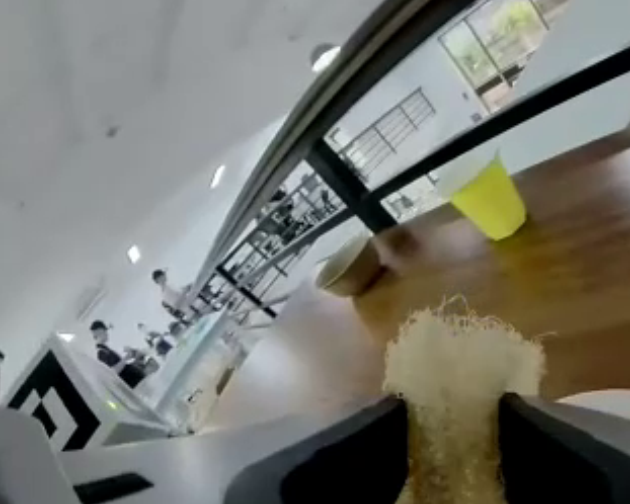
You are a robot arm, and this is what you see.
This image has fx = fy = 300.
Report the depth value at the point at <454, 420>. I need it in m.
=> The estimated depth of the point at <454, 420> from the camera is 0.085 meters.
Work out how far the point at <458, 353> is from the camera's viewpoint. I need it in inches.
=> Relative to the camera, the point at <458, 353> sits at a depth of 3.4 inches.
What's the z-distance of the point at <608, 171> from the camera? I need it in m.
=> The point at <608, 171> appears at a camera distance of 0.184 meters.
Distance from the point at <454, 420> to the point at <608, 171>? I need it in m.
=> The point at <454, 420> lies at a distance from the point at <608, 171> of about 0.273 meters.
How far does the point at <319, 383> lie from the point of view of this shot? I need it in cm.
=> Seen from the camera, the point at <319, 383> lies at a depth of 36.4 centimeters.
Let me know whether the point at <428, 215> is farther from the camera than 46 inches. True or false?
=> false
